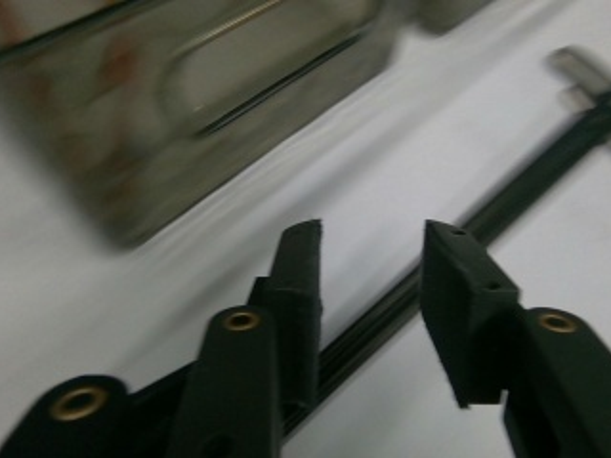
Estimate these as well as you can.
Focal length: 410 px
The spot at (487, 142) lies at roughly 172 millimeters from the camera.
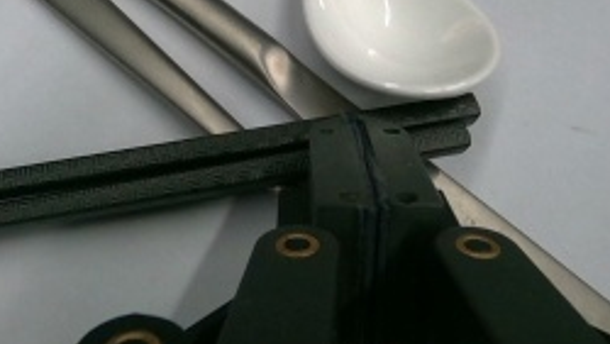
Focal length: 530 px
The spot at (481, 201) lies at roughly 122 millimeters from the camera.
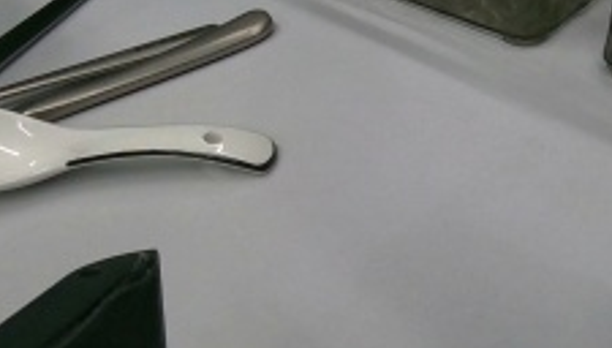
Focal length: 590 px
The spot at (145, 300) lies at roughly 80 millimeters from the camera.
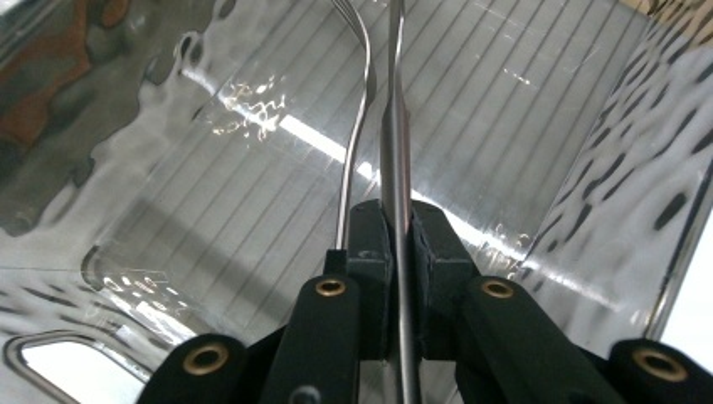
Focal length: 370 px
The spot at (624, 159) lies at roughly 123 millimeters from the camera.
